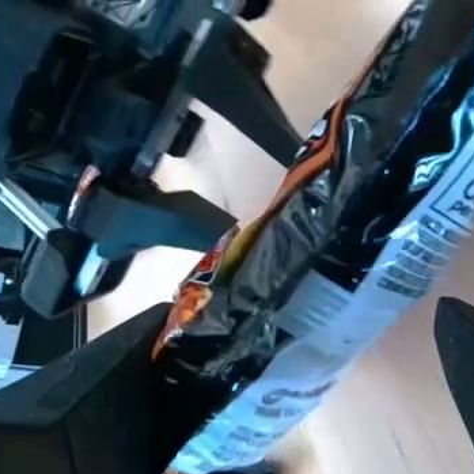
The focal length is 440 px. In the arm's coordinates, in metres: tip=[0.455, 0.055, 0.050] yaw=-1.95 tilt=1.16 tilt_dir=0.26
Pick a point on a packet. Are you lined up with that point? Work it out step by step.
Packet: at (311, 279)
Going straight down, the gripper lands at: (431, 349)
Error right in the picture ≈ 0.028 m, ignoring height (the point only appears left of the landing spot because of the viewpoint)
Error up in the picture ≈ -0.005 m, ignoring height (the point only appears above the landing spot because of the viewpoint)
Picture right, in the arm's axes = (cos(yaw), sin(yaw)) = (cos(-1.95), sin(-1.95)) = (-0.370, -0.929)
Picture up, in the arm's axes = (-sin(yaw), cos(yaw)) = (0.929, -0.370)
Move = error right × picture right + error up × picture up = 0.028 × (-0.370, -0.929) + (-0.005) × (0.929, -0.370) = (-0.015, -0.024) m
Goal = tip + move = (0.455, 0.055) + (-0.015, -0.024) = (0.440, 0.031) m
Distance to move = √((-0.015)² + (-0.024)²) = 0.028 m
Lined up (within 0.02 m)? 0.028 ≥ 0.02, so no
